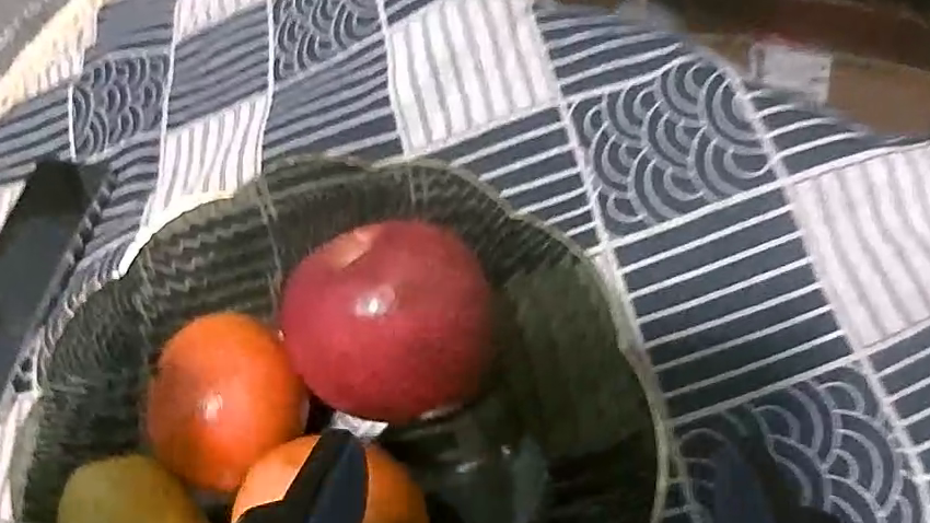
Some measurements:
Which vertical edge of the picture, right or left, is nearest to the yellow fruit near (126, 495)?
left
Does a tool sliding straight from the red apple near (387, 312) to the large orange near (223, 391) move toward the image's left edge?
yes
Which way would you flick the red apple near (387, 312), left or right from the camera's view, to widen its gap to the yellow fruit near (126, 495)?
right
